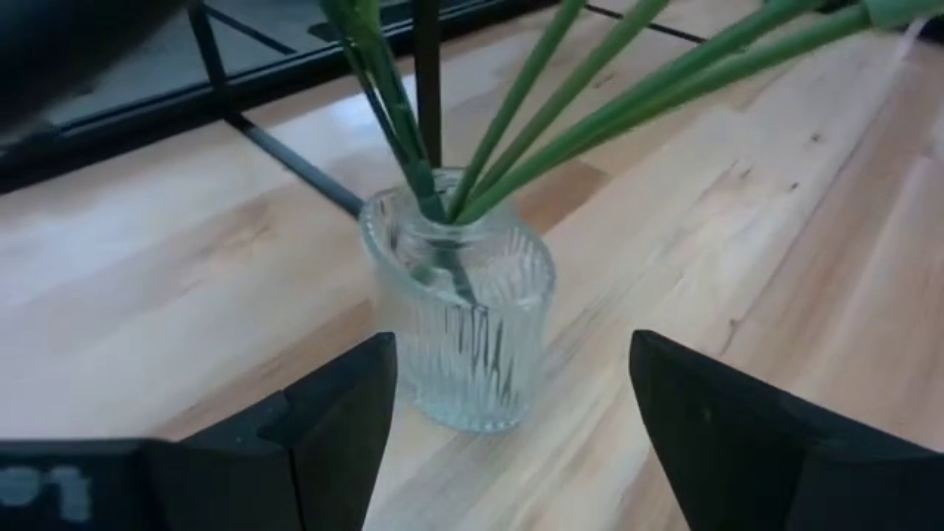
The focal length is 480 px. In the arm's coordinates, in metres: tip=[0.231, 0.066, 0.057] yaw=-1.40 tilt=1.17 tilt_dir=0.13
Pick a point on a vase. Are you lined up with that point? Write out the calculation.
Vase: pixel (463, 278)
Where the gripper would land if it went straight down: (485, 490)
Gap right in the image ≈ -0.013 m
Gap up in the image ≈ 0.024 m
Image right, in the arm's axes = (cos(yaw), sin(yaw)) = (cos(-1.40), sin(-1.40)) = (0.170, -0.985)
Image up, in the arm's axes = (-sin(yaw), cos(yaw)) = (0.985, 0.170)
Move = gap right × image right + gap up × image up = -0.013 × (0.170, -0.985) + 0.024 × (0.985, 0.170) = (0.021, 0.017) m
Target = tip + move = (0.231, 0.066) + (0.021, 0.017) = (0.252, 0.083) m
Length of the move = √(0.021² + 0.017²) = 0.027 m
Lined up (within 0.02 m)? 0.027 ≥ 0.02, so no
